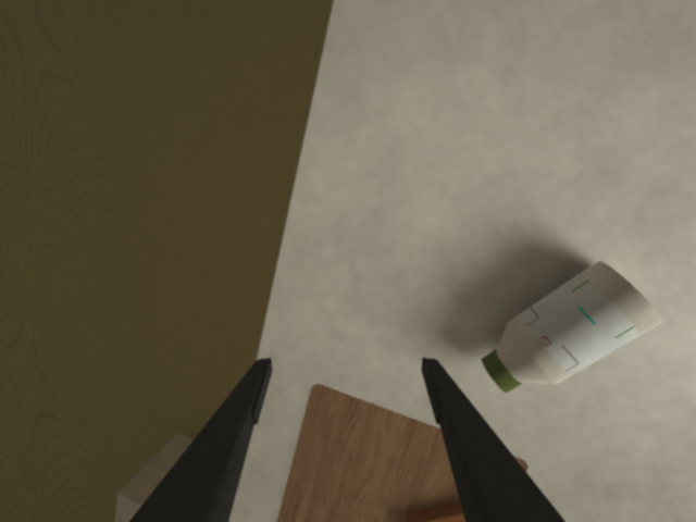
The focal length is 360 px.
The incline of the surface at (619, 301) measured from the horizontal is 23 degrees.
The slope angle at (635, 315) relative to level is 5 degrees.
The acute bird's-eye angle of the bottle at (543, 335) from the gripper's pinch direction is 43 degrees.
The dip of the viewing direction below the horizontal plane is 71 degrees.
